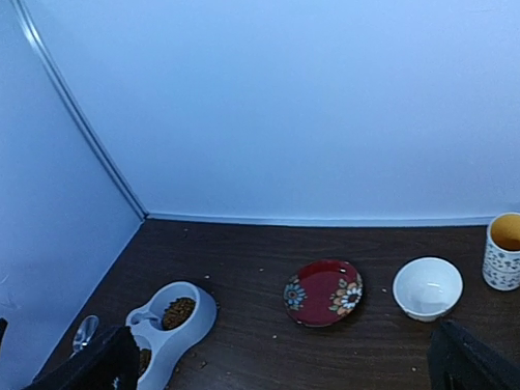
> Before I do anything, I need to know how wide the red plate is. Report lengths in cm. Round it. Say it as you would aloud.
sixteen centimetres
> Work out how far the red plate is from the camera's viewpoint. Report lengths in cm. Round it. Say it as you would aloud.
sixty-five centimetres
